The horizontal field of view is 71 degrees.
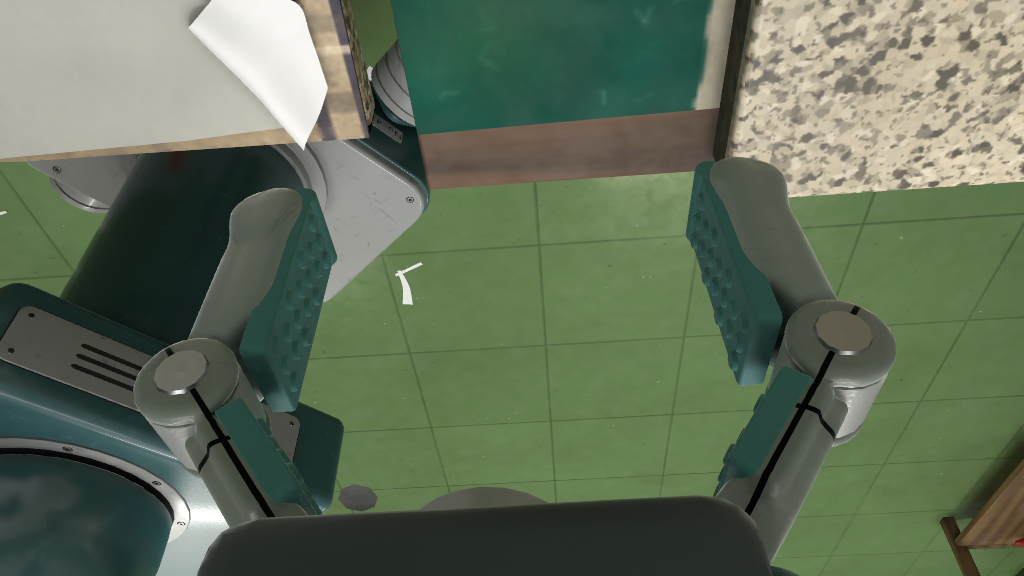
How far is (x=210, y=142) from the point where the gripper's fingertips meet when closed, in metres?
0.284

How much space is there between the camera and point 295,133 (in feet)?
1.126

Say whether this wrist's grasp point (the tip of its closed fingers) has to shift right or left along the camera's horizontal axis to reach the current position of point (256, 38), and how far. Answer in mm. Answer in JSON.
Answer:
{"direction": "left", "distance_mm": 109}

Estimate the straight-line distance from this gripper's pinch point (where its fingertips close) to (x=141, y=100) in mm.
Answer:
285

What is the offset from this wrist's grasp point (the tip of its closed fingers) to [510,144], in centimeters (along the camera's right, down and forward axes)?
(0.0, -7.4, 30.9)

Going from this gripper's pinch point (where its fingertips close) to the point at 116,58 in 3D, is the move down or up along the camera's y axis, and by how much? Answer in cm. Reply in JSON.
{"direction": "up", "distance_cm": 9.1}

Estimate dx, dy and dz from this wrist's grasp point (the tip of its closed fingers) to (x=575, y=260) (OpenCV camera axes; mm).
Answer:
(133, -47, 1392)

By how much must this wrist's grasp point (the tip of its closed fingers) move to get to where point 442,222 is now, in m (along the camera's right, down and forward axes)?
(-0.137, -0.119, 1.311)

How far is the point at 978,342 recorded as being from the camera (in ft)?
5.675

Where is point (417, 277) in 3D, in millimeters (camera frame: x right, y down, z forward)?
(-201, -22, 1542)

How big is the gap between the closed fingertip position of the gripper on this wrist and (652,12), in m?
0.291

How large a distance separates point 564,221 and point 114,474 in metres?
1.061

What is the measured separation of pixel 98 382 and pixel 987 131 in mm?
538

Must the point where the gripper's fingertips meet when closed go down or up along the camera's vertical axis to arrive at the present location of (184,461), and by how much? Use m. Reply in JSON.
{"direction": "down", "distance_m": 0.034}

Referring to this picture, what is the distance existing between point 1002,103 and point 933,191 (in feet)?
3.803

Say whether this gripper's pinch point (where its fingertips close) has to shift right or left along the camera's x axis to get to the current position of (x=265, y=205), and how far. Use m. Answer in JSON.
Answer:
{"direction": "left", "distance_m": 0.038}

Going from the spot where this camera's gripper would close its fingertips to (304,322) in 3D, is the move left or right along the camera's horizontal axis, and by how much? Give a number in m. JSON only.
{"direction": "left", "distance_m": 0.031}

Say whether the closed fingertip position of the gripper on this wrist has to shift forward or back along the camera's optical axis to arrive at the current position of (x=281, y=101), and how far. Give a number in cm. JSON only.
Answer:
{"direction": "forward", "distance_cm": 21.0}

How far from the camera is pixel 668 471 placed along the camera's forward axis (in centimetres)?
215.4

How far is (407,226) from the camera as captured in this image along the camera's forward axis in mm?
827
